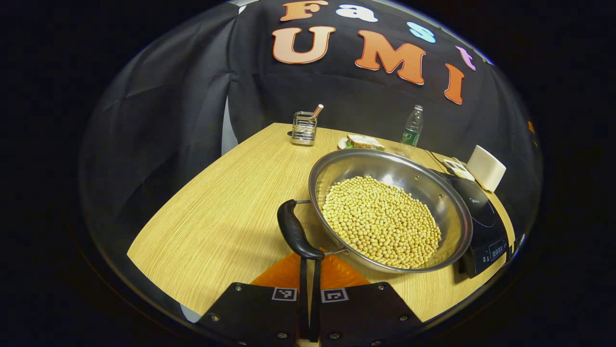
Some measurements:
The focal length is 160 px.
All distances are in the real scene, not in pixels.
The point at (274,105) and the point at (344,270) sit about 0.806 m from each other.
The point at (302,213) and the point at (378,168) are 0.191 m apart.
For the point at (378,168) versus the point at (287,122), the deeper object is the point at (287,122).
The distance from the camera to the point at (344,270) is 0.100 m.
